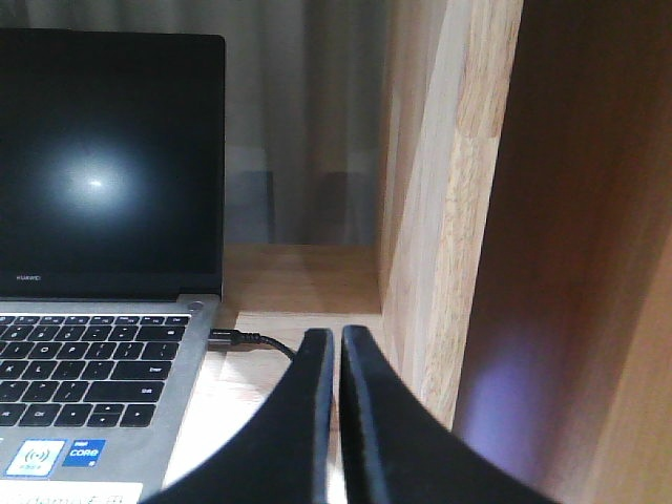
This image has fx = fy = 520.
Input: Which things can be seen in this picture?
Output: An open laptop, a black cable, wooden panels and dark gripper fingers are in view.
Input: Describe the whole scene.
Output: An open silver laptop with a dark screen and black keys sits on a light wooden surface, with a black cable plugged into its side. An upright wooden panel stands to the right, and a grey surface is visible behind. Dark gripper fingers reach in from the bottom of the picture.
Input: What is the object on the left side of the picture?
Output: An open laptop
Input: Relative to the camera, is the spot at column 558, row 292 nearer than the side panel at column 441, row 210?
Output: nope
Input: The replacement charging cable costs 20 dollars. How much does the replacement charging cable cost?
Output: The replacement charging cable costs 20 dollars.
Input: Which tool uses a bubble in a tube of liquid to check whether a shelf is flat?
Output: A spirit level
